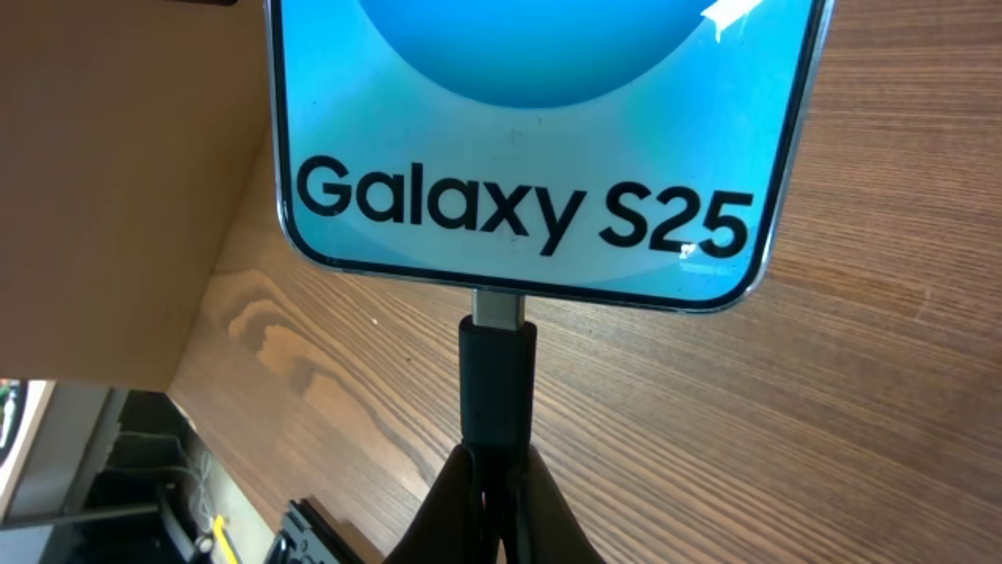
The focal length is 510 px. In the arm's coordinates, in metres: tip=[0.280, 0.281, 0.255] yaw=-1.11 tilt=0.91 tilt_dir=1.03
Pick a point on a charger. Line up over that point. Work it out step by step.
Charger: pixel (497, 368)
Spot straight below the gripper: (749, 448)
Offset right in the picture ≈ 0.009 m (measured in the arm's xy plane; from this camera angle, the point appears left of the landing spot)
Offset up in the picture ≈ 0.017 m
Picture right, in the arm's axes = (cos(yaw), sin(yaw)) = (cos(-1.11), sin(-1.11)) = (0.445, -0.896)
Picture up, in the arm's axes = (-sin(yaw), cos(yaw)) = (0.896, 0.445)
Move = offset right × picture right + offset up × picture up = 0.009 × (0.445, -0.896) + 0.017 × (0.896, 0.445) = (0.019, 0.000) m
New position = tip + move = (0.280, 0.281) + (0.019, 0.000) = (0.299, 0.281) m
Distance to move = √(0.019² + 0.000²) = 0.019 m
Lined up before the move (within 0.02 m)? 0.019 < 0.02, so yes
